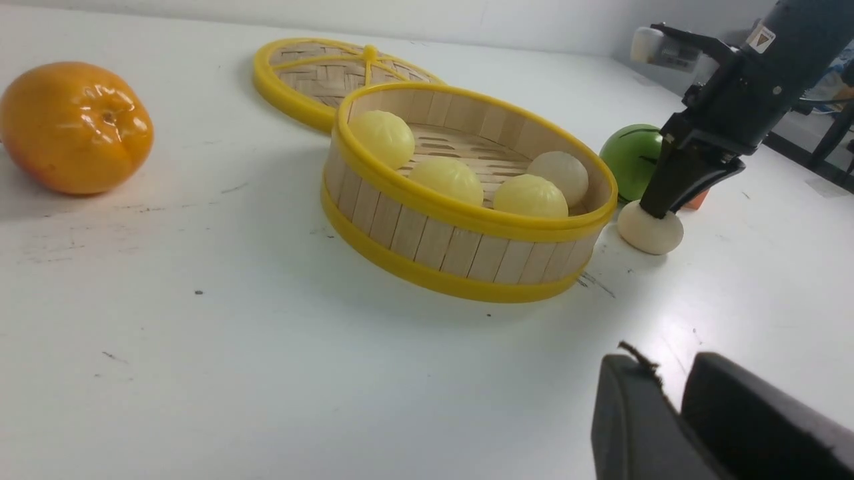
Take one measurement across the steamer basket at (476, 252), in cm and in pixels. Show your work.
Real size ≈ 19.9 cm
Edge pixels: (329, 149), (596, 238)
Size in pixels = √((596 − 329)² + (238 − 149)²) = 281 px
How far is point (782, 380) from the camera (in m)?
0.426
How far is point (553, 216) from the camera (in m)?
0.421
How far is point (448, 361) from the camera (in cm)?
35.0
